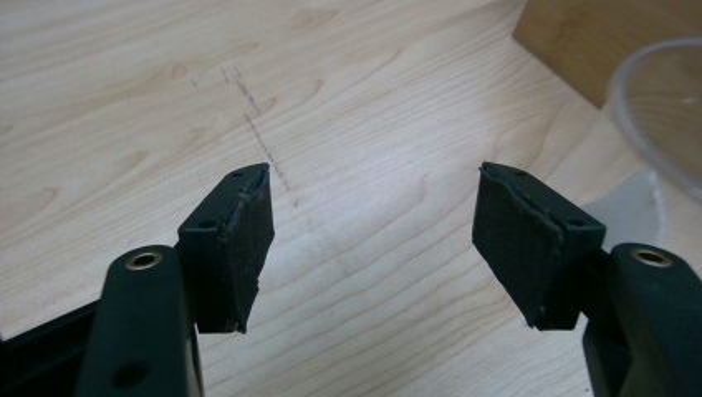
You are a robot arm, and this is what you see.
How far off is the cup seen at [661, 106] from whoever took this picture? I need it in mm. Close to 193 millimeters.
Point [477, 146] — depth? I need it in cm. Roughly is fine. 21 centimeters, roughly.
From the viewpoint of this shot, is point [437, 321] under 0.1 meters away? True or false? False
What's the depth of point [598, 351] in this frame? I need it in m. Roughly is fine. That's 0.07 meters.
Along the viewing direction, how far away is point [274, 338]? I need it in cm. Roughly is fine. It's roughly 16 centimeters from the lens.
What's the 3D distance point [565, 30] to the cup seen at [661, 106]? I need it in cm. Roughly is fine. Around 7 centimeters, point to point.
